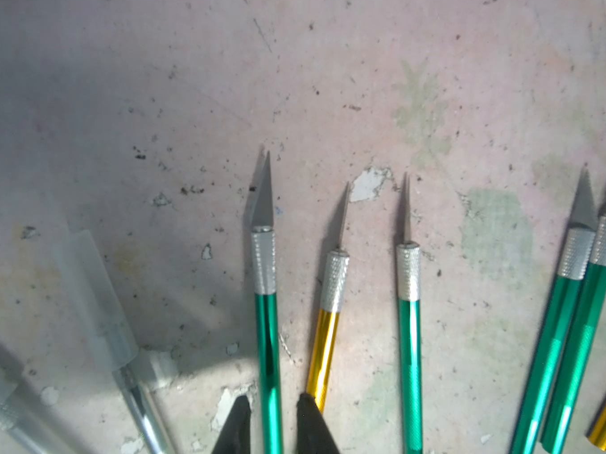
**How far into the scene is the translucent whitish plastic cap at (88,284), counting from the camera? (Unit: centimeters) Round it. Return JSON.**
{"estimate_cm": 9}

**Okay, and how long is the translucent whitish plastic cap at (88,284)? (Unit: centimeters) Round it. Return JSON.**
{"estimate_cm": 4}

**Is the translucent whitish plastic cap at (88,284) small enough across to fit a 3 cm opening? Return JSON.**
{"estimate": true}

